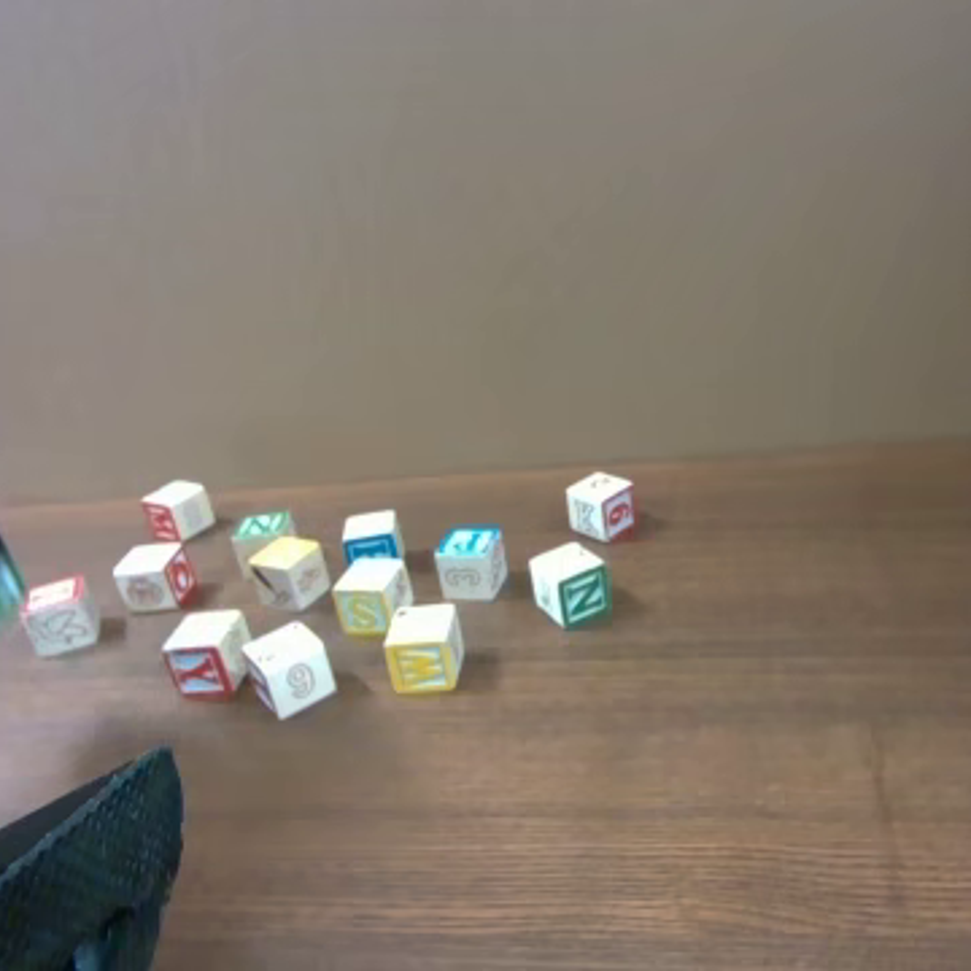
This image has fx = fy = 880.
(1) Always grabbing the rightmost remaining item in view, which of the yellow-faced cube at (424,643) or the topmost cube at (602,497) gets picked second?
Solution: The yellow-faced cube
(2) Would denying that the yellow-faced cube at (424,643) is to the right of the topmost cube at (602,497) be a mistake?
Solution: No
